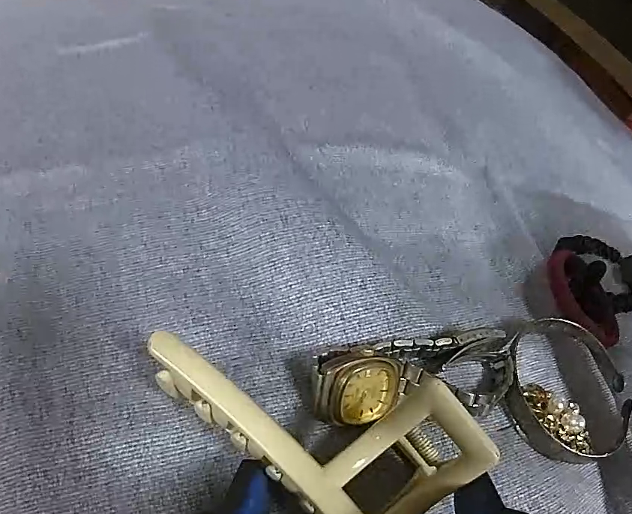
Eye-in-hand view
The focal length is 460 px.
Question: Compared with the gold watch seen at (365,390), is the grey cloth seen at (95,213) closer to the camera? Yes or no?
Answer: no

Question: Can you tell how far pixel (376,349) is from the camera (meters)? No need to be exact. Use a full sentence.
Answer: From the viewpoint of this photo, pixel (376,349) is 0.14 meters away.

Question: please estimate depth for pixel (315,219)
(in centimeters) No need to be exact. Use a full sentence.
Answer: From where the picture was taken, pixel (315,219) is about 18 centimeters away.

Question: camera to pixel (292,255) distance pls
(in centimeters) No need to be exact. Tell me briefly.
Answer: The range from the camera to pixel (292,255) is 17 centimeters.

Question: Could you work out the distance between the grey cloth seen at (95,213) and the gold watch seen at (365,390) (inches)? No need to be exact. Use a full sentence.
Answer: Taking depth into account, the grey cloth seen at (95,213) and the gold watch seen at (365,390) are 5 inches apart.

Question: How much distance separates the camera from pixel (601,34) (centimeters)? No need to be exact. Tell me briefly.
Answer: Pixel (601,34) sits 70 centimeters from the camera.

